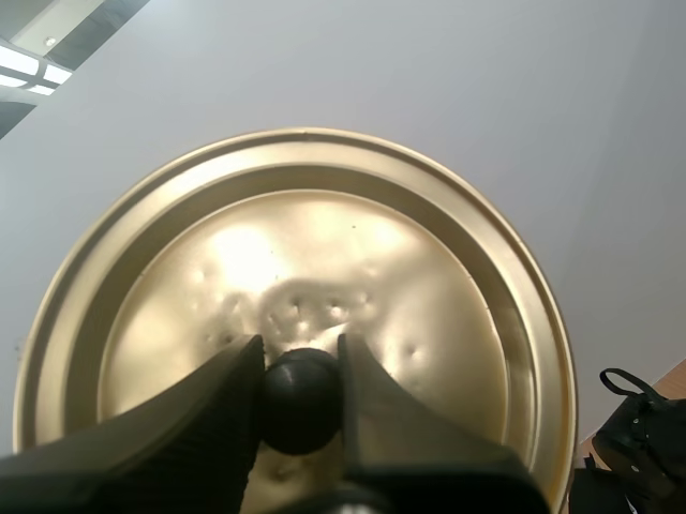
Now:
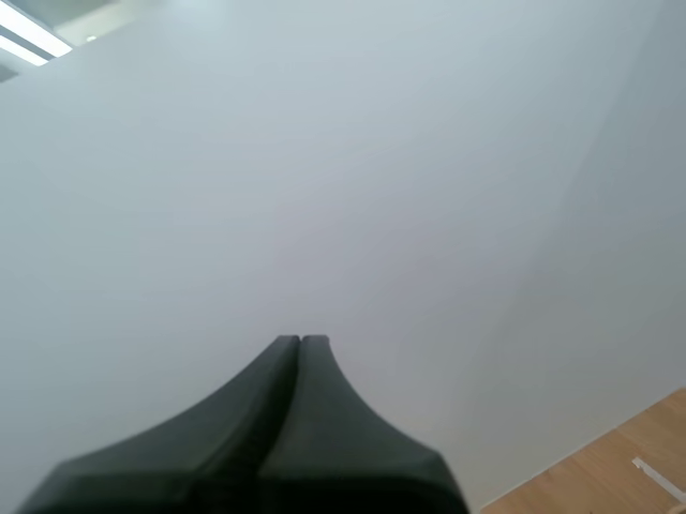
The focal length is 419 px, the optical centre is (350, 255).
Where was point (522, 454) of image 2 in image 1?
[600, 397]
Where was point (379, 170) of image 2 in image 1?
[407, 148]
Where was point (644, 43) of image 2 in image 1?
out of view
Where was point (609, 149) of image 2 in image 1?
[656, 61]
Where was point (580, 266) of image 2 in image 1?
[637, 198]
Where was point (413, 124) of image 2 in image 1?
[434, 89]
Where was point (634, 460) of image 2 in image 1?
out of view
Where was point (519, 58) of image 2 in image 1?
out of view
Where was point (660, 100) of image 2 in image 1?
out of view
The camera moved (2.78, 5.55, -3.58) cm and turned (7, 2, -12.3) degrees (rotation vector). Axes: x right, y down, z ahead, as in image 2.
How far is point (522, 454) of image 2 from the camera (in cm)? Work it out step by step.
In image 1: (600, 397)
Lens distortion: small
With the camera's turn undone = (600, 397) rotated by (-7, -2, 12.3) degrees = (552, 505)
Shift in y = 505 - 454 = 51 px
Pixels from centre = 505 - 255 = 250 px
Depth = (focal length · move down - pixels from centre · move ahead) / shift = (419 · 5.55 - 250 · (-3.58)) / 51 = (2325.45 - (-895)) / 51 = 3220.45 / 51 = 63.1 cm
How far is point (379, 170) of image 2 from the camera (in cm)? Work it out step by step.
In image 1: (407, 148)
Lens distortion: small
With the camera's turn undone = (407, 148) rotated by (-7, -2, 12.3) degrees = (407, 214)
Shift in y = 214 - 170 = 44 px
Pixels from centre = 214 - 255 = -41 px
Depth = (focal length · move down - pixels from centre · move ahead) / shift = (419 · 5.55 - (-41) · (-3.58)) / 44 = (2325.45 - 146.78) / 44 = 2178.67 / 44 = 49.5 cm
